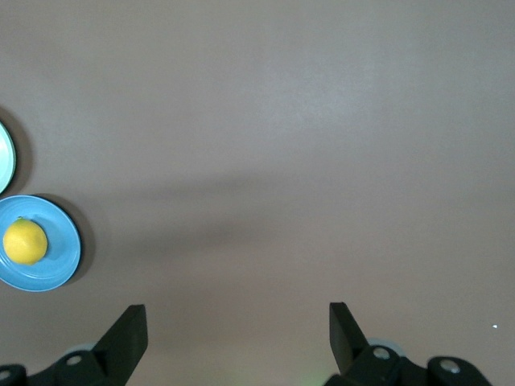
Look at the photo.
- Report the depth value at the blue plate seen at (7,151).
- 0.587 meters.
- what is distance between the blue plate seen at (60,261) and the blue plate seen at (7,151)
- About 0.235 meters apart.
